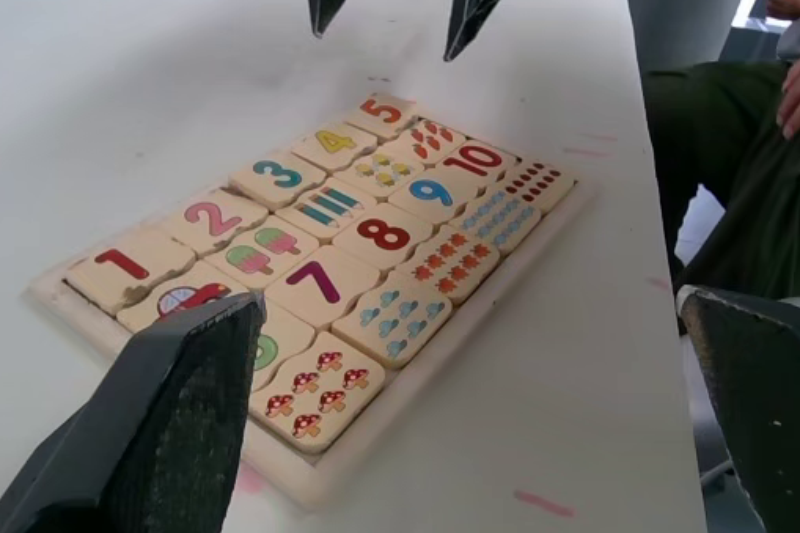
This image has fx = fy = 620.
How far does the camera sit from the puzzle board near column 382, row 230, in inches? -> 9.7 inches
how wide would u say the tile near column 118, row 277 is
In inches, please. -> 1.4 inches
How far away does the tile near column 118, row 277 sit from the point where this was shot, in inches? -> 8.3 inches
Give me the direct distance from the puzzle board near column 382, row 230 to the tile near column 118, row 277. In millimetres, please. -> 97 millimetres
